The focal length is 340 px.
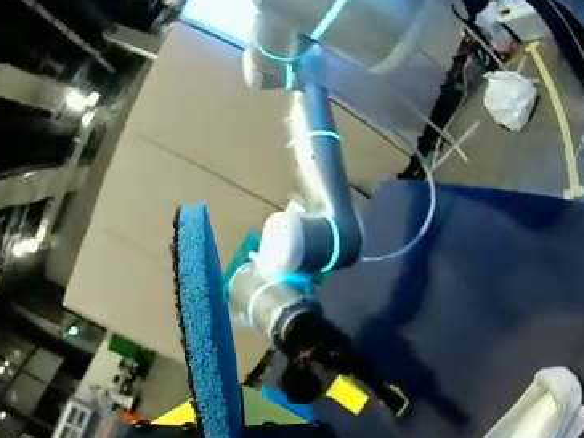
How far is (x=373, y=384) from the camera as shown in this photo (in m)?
0.405

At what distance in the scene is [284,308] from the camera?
0.475 metres

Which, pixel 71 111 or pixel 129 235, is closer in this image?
pixel 129 235

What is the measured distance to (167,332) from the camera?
2511 millimetres

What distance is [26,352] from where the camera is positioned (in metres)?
4.645

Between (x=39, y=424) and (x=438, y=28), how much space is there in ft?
26.168

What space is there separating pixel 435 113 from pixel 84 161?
235.99 inches

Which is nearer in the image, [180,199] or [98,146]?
[180,199]

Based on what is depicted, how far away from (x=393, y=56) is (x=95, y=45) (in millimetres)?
6232

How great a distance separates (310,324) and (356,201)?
1954mm

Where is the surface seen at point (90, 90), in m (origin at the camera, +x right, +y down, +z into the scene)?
(-3.635, -2.560, 5.257)

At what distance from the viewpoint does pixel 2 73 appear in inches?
117.52

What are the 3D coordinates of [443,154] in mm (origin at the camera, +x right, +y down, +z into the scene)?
(1029, -446, 2105)

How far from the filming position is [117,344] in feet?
17.878

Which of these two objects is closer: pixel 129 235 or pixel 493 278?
pixel 493 278

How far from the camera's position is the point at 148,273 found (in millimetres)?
2352

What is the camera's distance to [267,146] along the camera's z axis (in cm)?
216.0

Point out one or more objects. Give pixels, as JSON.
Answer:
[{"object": "thin blue insole", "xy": [201, 331]}]
